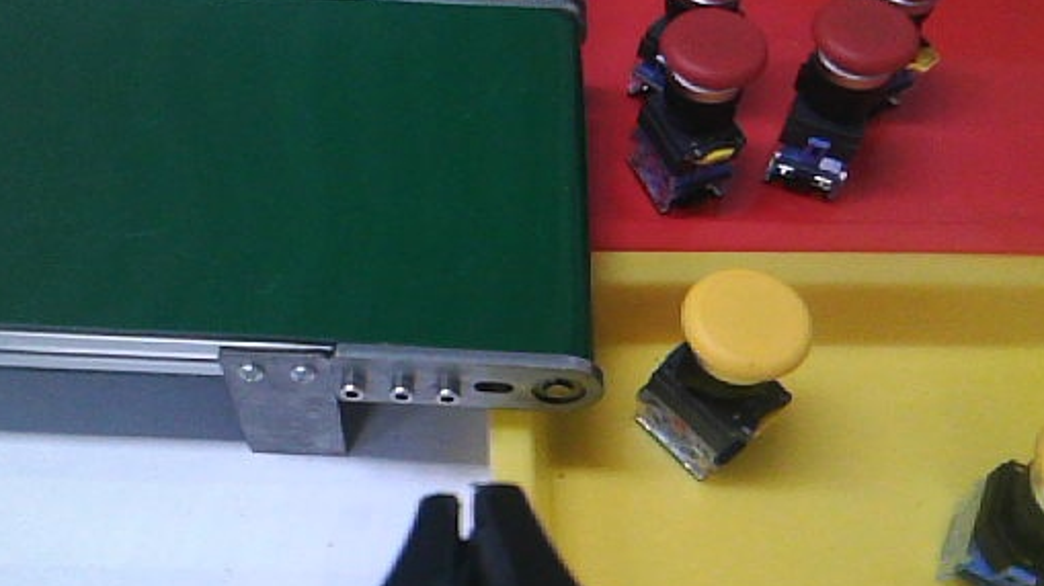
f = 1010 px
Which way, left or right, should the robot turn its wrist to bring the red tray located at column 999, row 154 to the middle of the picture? right
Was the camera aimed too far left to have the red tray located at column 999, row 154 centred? yes
